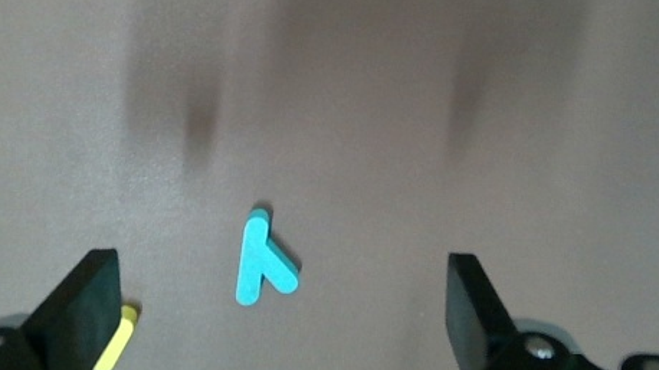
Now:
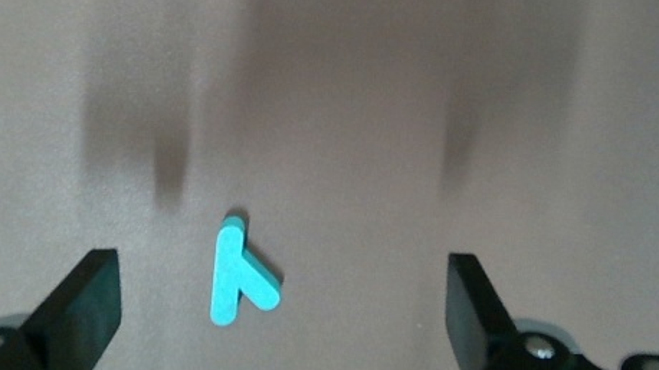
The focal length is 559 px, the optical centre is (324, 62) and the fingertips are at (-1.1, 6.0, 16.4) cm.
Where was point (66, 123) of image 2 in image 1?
[111, 102]
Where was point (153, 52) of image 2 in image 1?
[191, 31]
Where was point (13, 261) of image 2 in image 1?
[64, 240]
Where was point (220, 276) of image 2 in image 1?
[246, 261]
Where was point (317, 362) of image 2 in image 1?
[328, 345]
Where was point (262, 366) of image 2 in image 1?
[279, 344]
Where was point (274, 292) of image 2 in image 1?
[293, 278]
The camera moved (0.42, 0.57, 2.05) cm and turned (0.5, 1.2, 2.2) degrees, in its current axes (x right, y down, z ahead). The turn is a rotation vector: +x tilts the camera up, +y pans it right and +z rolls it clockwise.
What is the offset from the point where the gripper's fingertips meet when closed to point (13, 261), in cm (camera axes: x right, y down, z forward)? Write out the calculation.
Same point in image 1: (64, 240)
Lens distortion: small
Corrected for the turn = (64, 240) rotated by (-0.5, -1.2, -2.2) degrees = (56, 257)
Parallax in x = 56 - 13 = 43 px
Pixels from centre = 56 - 324 = -268 px
Depth = (focal length × move right - pixels from centre × move ahead) / parallax = (559 × 0.42 - (-268) × 2.05) / 43 = (234.78 - (-549.4)) / 43 = 784.18 / 43 = 18.2 cm
Right of the camera ≈ -10.3 cm
Down from the camera ≈ 6.6 cm
From the fingertips = (right, down, depth) - fingertips = (-10.3, 6.6, 18.2) - (-1.1, 6.0, 16.4) = (-9.2, 0.6, 1.8) cm
Between the fingers? no
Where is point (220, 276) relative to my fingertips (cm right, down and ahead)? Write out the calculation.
Same point in image 1: (246, 261)
Lens distortion: small
Corrected for the turn = (246, 261) rotated by (-0.5, -1.2, -2.2) degrees = (242, 270)
Parallax in x = 242 - 220 = 22 px
Pixels from centre = 242 - 324 = -82 px
Depth = (focal length × move right - pixels from centre × move ahead) / parallax = (559 × 0.42 - (-82) × 2.05) / 22 = (234.78 - (-168.1)) / 22 = 402.88 / 22 = 18.3 cm
Right of the camera = (x - centre x) × depth / focal length = (220 - 324) × 18.3 / 559 = -3.4 cm
Down from the camera = (y - centre y) × depth / focal length = (276 - 62) × 18.3 / 559 = 7.0 cm
From the fingertips = (right, down, depth) - fingertips = (-3.4, 7.0, 18.3) - (-1.1, 6.0, 16.4) = (-2.3, 1.0, 1.9) cm
Between the fingers? no
